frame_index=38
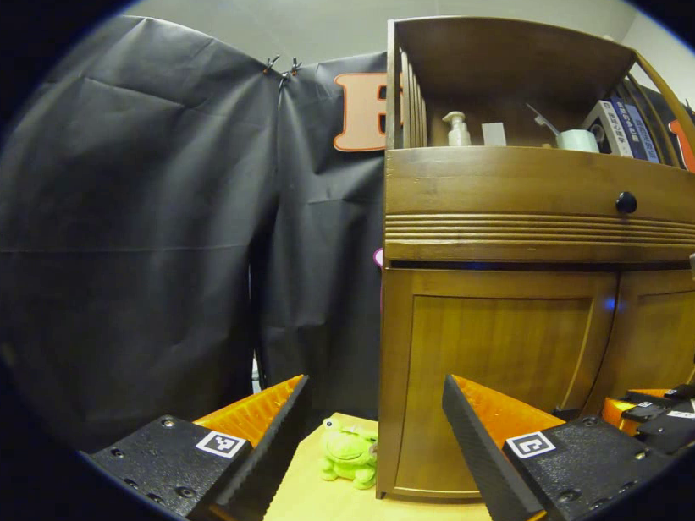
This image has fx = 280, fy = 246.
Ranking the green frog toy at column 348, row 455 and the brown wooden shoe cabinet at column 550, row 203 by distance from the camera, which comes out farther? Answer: The green frog toy.
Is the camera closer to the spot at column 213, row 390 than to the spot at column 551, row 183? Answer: Nope.
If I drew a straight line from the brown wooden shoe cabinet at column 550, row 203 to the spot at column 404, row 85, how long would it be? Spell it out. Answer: Forty-one centimetres.
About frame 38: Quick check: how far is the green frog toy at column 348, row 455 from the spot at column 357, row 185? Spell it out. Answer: Seventy-six centimetres.
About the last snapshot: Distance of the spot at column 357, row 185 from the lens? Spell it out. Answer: Seventy-one centimetres.
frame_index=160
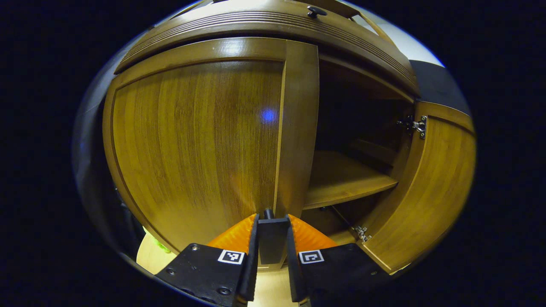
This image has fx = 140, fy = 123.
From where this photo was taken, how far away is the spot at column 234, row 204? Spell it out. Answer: Fourteen centimetres.
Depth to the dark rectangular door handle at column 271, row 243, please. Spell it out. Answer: Twelve centimetres.
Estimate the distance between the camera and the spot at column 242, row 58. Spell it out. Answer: Nine centimetres.
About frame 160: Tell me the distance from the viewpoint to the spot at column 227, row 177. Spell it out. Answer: Thirteen centimetres.
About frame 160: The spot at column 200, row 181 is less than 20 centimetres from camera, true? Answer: Yep.
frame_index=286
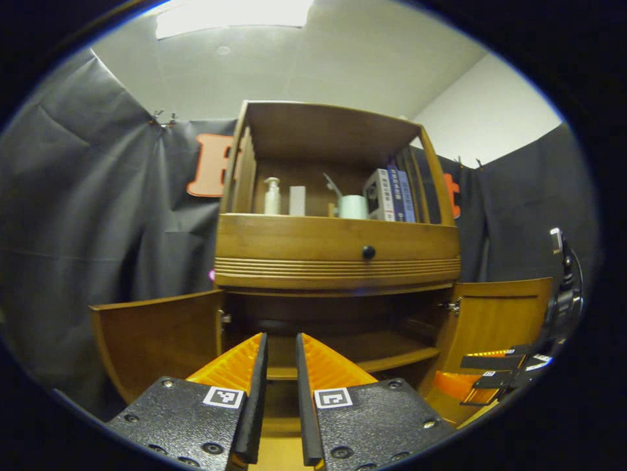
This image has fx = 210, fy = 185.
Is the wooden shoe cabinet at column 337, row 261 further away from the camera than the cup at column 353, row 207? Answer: Nope.
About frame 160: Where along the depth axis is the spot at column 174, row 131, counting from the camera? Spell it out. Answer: Ten centimetres.
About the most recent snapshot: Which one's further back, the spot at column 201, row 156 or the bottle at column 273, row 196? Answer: The spot at column 201, row 156.
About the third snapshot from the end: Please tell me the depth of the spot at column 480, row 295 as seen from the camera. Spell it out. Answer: Twenty-five centimetres.
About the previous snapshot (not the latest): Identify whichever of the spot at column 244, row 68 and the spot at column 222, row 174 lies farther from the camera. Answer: The spot at column 222, row 174.
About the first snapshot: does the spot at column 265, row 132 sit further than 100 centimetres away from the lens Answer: Nope.
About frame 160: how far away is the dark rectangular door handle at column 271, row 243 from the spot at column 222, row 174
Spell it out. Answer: Ten centimetres.
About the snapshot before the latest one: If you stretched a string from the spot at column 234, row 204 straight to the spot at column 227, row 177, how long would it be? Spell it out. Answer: Four centimetres.
